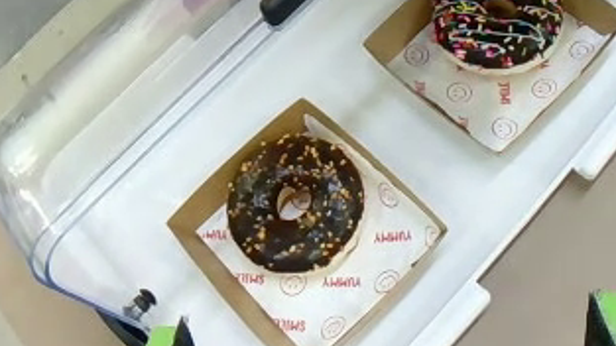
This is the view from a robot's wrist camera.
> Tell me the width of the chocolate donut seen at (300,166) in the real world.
9 centimeters
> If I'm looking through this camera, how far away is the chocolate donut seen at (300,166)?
47 centimeters
